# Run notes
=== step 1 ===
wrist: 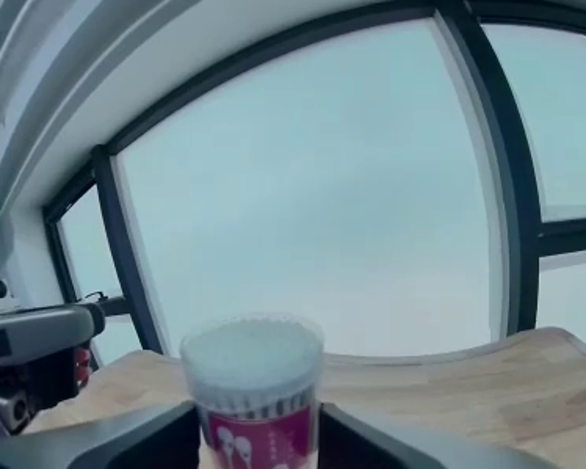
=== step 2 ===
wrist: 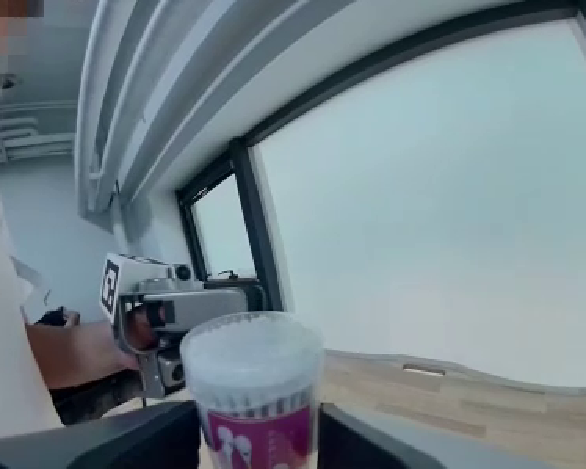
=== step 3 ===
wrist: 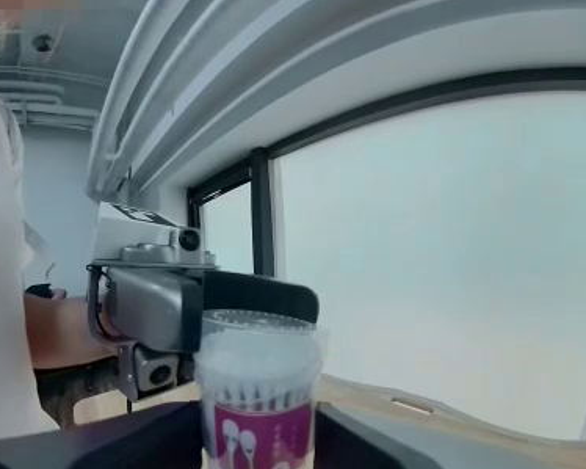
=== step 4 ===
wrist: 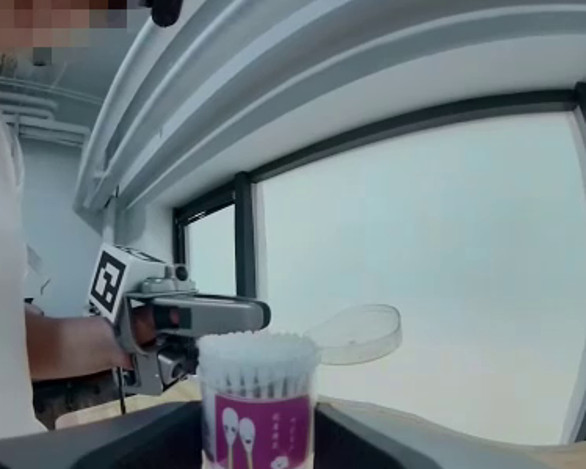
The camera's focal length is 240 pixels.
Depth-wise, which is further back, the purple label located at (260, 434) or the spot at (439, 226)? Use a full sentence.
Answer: Given the purple label located at (260, 434) and the spot at (439, 226), the farther one from the lens is the spot at (439, 226).
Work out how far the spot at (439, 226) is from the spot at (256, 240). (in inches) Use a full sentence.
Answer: The distance of the spot at (439, 226) from the spot at (256, 240) is about 38.2 in.
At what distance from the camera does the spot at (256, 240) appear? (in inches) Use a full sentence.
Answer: The distance between the lens and the spot at (256, 240) is 56.6 in.
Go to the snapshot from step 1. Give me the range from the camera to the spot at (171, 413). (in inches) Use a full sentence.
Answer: The camera is separated from the spot at (171, 413) by 2.5 in.
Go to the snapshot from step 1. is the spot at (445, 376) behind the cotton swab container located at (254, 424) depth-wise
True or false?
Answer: True.
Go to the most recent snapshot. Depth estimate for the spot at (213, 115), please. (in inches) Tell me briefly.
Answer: The depth at the spot at (213, 115) is 48.4 in.
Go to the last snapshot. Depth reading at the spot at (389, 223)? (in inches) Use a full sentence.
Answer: The estimated depth of the spot at (389, 223) from the camera is 39.3 in.
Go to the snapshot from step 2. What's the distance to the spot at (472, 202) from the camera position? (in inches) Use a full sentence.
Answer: The spot at (472, 202) has a depth from the camera of 29.9 in.
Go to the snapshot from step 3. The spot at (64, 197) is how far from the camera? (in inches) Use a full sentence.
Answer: From where the picture was taken, the spot at (64, 197) is about 74.7 in away.
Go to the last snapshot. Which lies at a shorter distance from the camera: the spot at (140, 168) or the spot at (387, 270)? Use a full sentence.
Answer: Of the spot at (387, 270) and the spot at (140, 168), the one nearer the lens is the spot at (387, 270).
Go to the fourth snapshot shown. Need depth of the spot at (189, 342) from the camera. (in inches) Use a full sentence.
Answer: In camera coordinates, the spot at (189, 342) has a depth of 8.5 in.
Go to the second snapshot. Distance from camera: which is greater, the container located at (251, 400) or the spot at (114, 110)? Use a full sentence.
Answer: When the container located at (251, 400) and the spot at (114, 110) are compared by camera distance, the farther is the spot at (114, 110).
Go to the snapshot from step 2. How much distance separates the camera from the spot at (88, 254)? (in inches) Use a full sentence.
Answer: From the look of it, the spot at (88, 254) is 80.8 in from the camera.
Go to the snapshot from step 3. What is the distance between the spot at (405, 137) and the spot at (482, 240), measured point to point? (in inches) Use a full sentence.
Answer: The 3D distance between the spot at (405, 137) and the spot at (482, 240) comes to 19.9 in.
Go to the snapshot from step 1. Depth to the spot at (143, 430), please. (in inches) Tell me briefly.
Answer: The spot at (143, 430) sits 1.9 in from the camera.
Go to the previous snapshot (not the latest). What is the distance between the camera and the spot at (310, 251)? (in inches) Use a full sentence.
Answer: The distance from the camera to the spot at (310, 251) is 49.2 in.
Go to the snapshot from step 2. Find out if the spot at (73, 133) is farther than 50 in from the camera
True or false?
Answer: True.
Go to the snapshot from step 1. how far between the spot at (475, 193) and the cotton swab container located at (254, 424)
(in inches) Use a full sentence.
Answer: The vector from the spot at (475, 193) to the cotton swab container located at (254, 424) has a length of 37.1 in.
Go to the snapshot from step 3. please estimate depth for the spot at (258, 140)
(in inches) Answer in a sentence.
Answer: The distance from the camera to the spot at (258, 140) comes out to 51.3 in.
